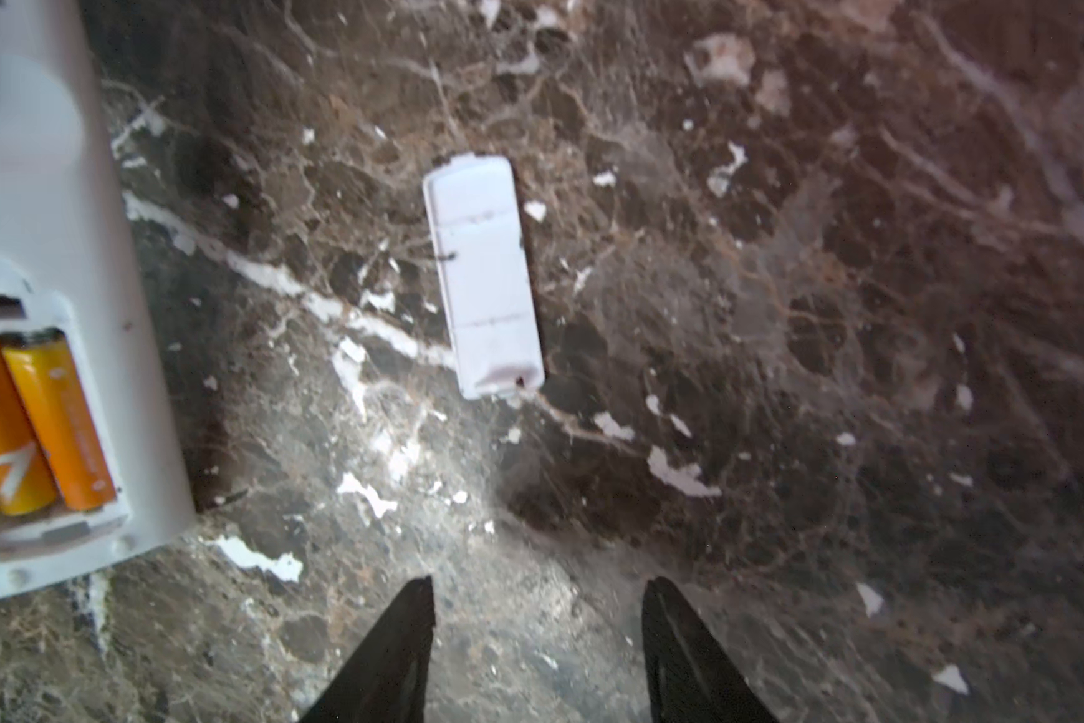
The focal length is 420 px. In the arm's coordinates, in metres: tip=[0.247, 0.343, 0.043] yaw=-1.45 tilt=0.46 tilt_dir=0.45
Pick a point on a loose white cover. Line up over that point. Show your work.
Loose white cover: pixel (482, 272)
Spot straight below the gripper: (546, 543)
Offset right in the image ≈ -0.016 m
Offset up in the image ≈ 0.073 m
Image right, in the arm's axes = (cos(yaw), sin(yaw)) = (cos(-1.45), sin(-1.45)) = (0.121, -0.993)
Image up, in the arm's axes = (-sin(yaw), cos(yaw)) = (0.993, 0.121)
Move = offset right × image right + offset up × image up = -0.016 × (0.121, -0.993) + 0.073 × (0.993, 0.121) = (0.071, 0.025) m
Goal = tip + move = (0.247, 0.343) + (0.071, 0.025) = (0.318, 0.368) m
Length of the move = √(0.071² + 0.025²) = 0.075 m
Lined up already (within 0.02 m)? 0.075 ≥ 0.02, so no
